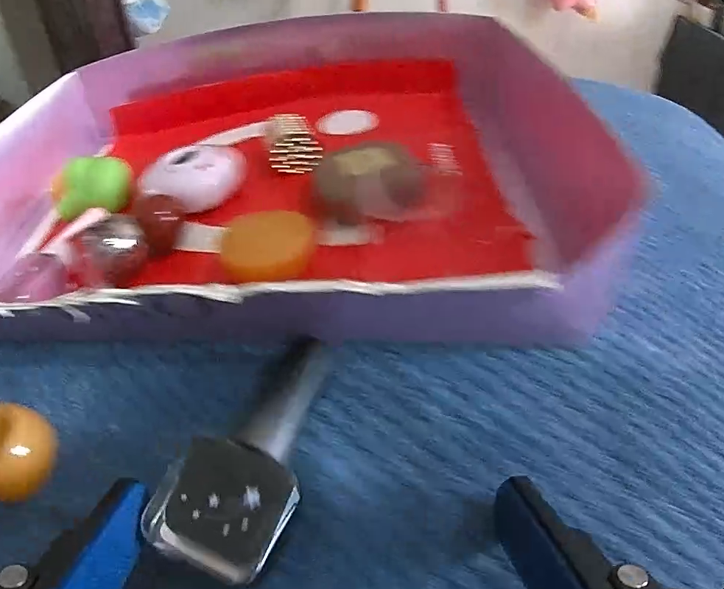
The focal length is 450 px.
Is distance camera to point <306, 58> smaller than 60 centimeters? True or false? Answer: True.
Point <347, 587> or point <532, 192>: which one is nearer the camera? Answer: point <347, 587>
What's the difference between how far point <324, 59> is and how far point <444, 307> is from the camera in cm? Answer: 15.3
What is the Euclidean distance between point <663, 497> and point <324, 59> in cm? Answer: 30.3
Can you estimate how far point <306, 58> is from point <532, 192> in cm? Answer: 17.7
